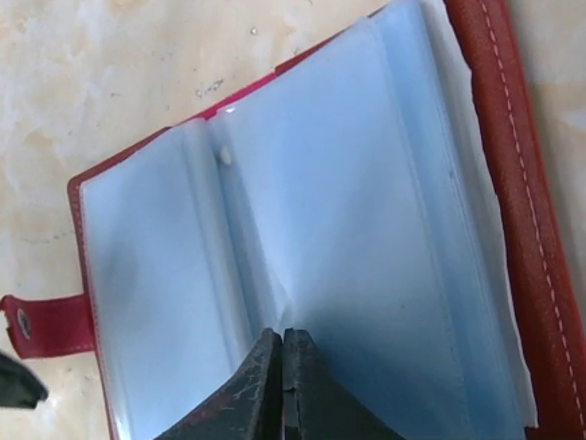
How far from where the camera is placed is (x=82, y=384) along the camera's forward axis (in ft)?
0.72

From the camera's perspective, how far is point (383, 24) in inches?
5.15

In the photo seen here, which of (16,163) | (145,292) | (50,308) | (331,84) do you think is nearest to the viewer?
(331,84)

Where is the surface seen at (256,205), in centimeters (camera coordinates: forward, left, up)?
(15.3, 1.0, 0.4)

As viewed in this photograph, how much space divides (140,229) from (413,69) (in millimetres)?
96

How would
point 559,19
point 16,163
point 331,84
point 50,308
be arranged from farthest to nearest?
point 16,163 > point 50,308 > point 331,84 > point 559,19

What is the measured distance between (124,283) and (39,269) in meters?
0.07

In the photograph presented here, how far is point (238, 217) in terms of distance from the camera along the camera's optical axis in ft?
0.52

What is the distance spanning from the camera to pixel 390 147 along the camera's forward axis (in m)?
0.13

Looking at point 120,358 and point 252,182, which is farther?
point 120,358

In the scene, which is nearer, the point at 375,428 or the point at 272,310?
the point at 375,428

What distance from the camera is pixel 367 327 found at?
0.433 feet

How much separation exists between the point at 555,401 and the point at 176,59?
0.469ft

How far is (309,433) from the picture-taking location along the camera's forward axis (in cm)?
8.0

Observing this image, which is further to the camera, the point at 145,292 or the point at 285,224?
the point at 145,292

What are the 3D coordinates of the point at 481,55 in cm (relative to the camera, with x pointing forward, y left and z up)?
(12.0, -3.9, 3.3)

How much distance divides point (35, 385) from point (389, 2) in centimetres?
11.9

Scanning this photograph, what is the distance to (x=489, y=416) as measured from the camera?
114 millimetres

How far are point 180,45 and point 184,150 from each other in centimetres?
3.8

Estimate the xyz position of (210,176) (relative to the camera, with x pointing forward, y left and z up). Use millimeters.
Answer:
(163, 23, 12)

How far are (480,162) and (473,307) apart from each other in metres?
0.03

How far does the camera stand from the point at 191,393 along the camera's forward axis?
0.544 ft

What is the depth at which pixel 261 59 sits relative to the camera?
0.16 metres
